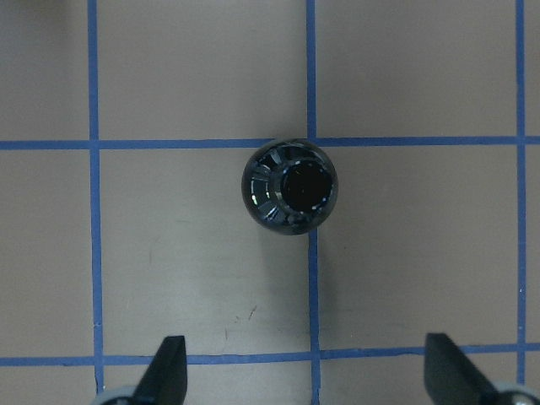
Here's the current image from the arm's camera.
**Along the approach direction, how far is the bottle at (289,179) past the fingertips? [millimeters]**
approx. 35 millimeters

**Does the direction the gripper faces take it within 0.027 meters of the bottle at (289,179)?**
nope

